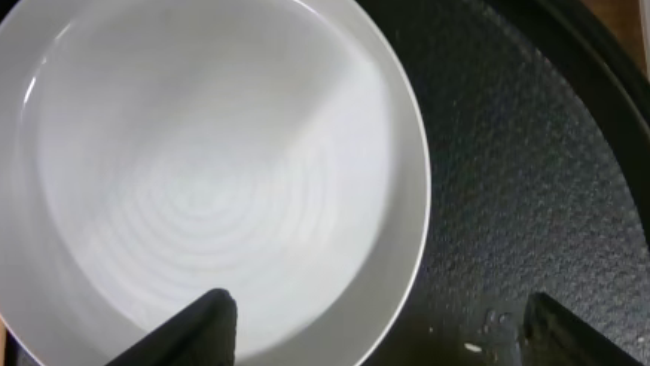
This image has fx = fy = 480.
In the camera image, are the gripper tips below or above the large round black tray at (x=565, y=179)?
In the camera image, the gripper tips are below the large round black tray at (x=565, y=179).

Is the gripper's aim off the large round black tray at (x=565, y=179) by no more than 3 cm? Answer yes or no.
No

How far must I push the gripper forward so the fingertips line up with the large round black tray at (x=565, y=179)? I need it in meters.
0.09 m from the fingertips.

